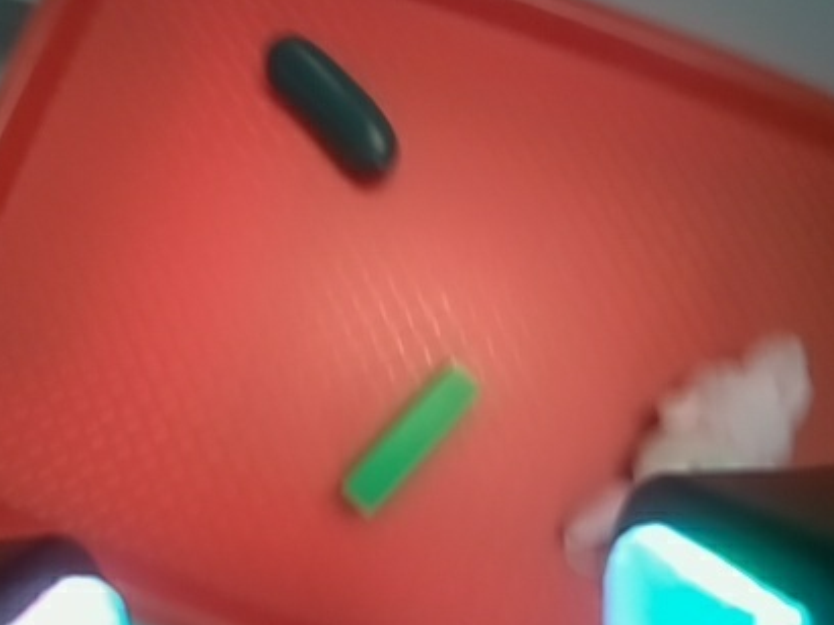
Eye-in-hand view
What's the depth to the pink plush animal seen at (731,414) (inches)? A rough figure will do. The pink plush animal seen at (731,414) sits about 10 in away.
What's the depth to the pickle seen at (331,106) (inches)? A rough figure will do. The pickle seen at (331,106) sits about 11 in away.
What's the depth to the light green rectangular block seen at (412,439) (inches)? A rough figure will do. The light green rectangular block seen at (412,439) sits about 10 in away.
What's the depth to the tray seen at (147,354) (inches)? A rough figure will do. The tray seen at (147,354) sits about 11 in away.
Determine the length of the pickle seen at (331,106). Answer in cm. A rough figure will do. Roughly 7 cm at its longest.
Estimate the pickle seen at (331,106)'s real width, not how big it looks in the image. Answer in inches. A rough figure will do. Best guess: 1 in.
